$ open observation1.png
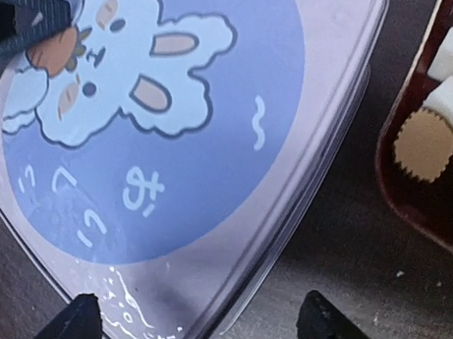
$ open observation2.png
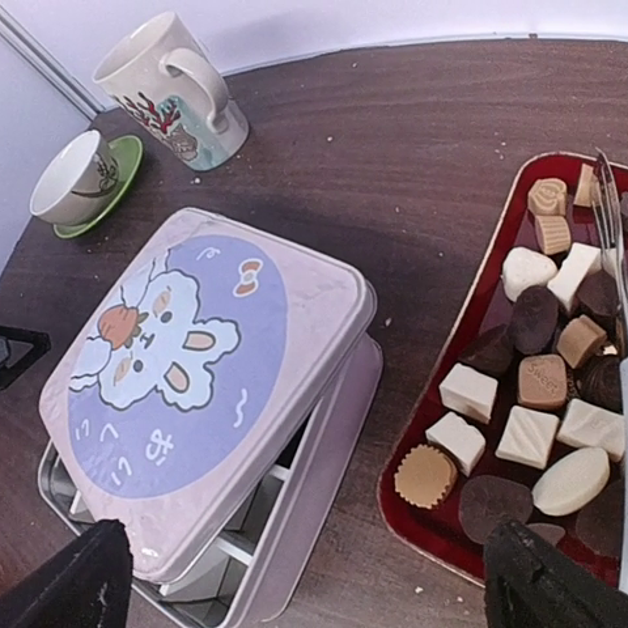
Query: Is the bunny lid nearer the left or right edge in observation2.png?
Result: left
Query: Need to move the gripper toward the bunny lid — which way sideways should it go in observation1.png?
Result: left
